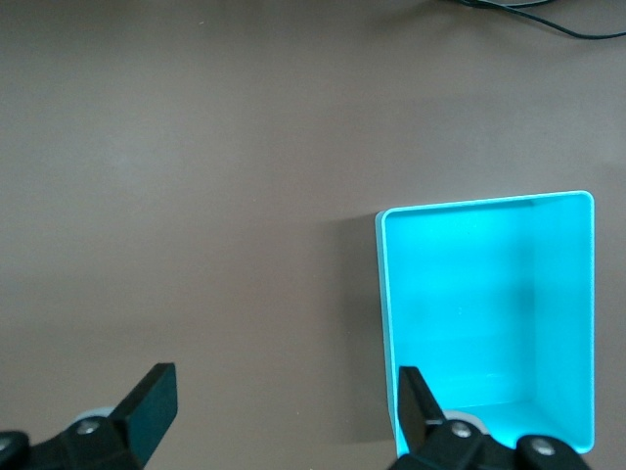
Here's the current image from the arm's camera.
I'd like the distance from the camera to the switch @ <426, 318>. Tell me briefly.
I can't tell, because I don't see any switch.

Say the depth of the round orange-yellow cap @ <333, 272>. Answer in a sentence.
No round orange-yellow cap in view, so I can't say.

Where in the image do you see the bin, and how far from the camera (in m)?
<488, 313>, 0.541 metres

